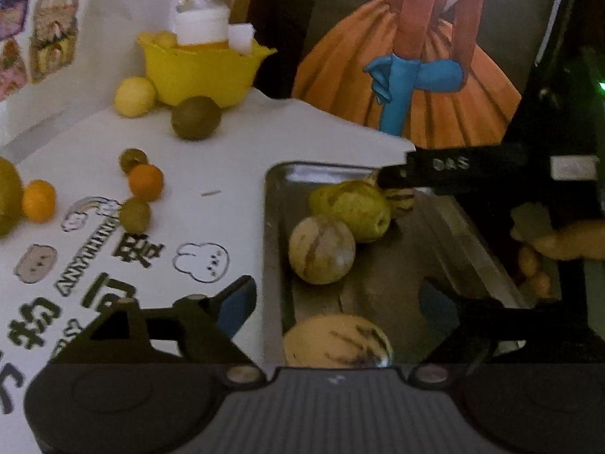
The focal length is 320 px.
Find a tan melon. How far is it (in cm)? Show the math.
Pixel: (321, 243)
Edge pixels: (309, 283), (333, 219)
Size in the image = sqrt((333 - 309)**2 + (283 - 219)**2) = 68 px
Physical size ~ 4.7 cm
Depth = focal length * physical size / size in the image = 320 * 4.7 / 68 = 22.1 cm
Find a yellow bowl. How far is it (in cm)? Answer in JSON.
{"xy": [222, 75], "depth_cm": 38.6}
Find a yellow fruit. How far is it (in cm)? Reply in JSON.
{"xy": [136, 95], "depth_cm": 34.4}
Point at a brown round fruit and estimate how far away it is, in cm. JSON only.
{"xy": [196, 117], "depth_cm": 33.7}
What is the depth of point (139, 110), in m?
0.358
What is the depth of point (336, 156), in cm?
42.3
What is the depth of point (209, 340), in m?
0.073
